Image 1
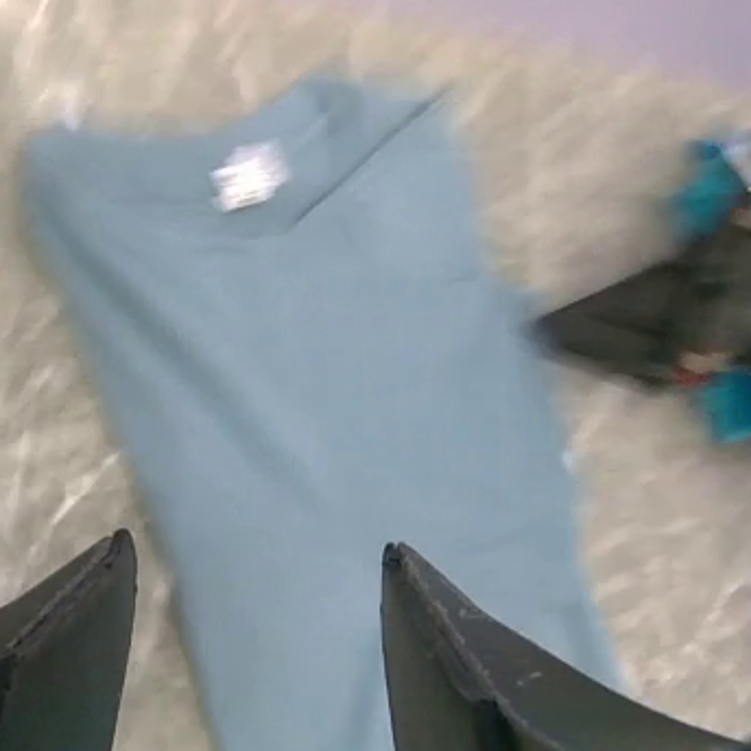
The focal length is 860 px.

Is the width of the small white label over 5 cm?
no

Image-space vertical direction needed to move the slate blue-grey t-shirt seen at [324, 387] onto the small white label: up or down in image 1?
up

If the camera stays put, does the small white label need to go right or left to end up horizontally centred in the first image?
right

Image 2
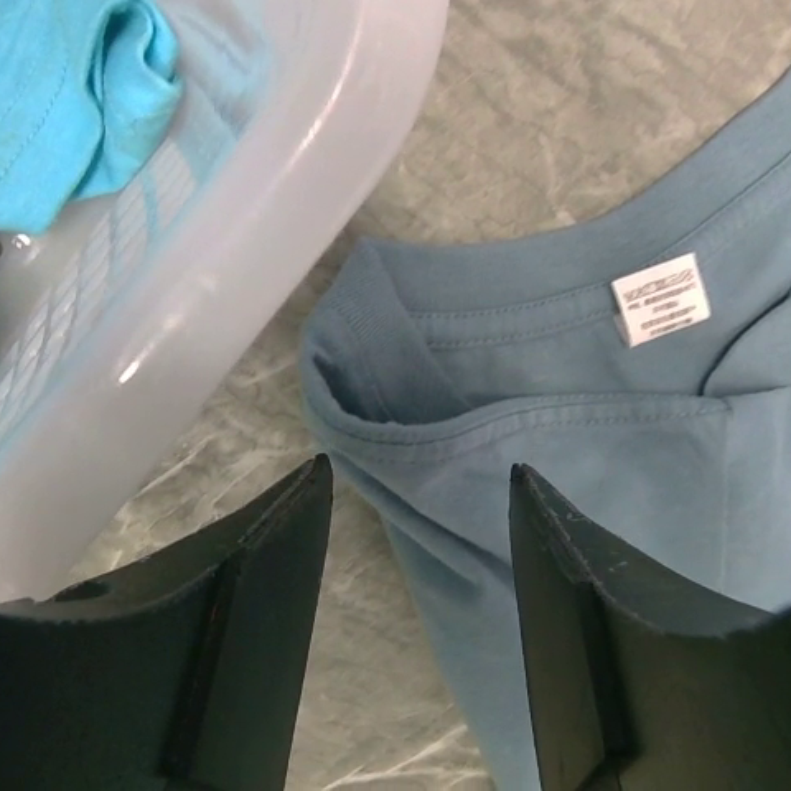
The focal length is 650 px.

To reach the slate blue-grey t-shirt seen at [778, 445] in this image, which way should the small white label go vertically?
down

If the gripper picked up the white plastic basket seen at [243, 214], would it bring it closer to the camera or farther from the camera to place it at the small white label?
farther

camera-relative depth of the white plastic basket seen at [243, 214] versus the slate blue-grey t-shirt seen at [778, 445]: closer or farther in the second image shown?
closer

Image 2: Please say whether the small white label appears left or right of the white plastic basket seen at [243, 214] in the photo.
right

